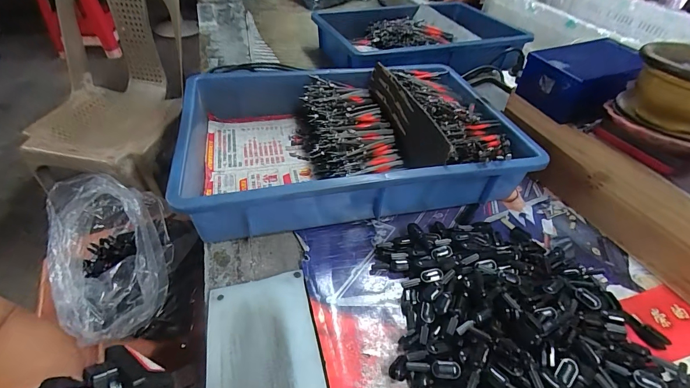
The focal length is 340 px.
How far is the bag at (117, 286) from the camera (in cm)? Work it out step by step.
Edges: (107, 174), (107, 342)
True span ~ 23.3 cm
Span in pixels = 342 - 174 = 168 px
Distance from the camera = focal length * true span / span in pixels = 340 * 23.3 / 168 = 47.2 cm
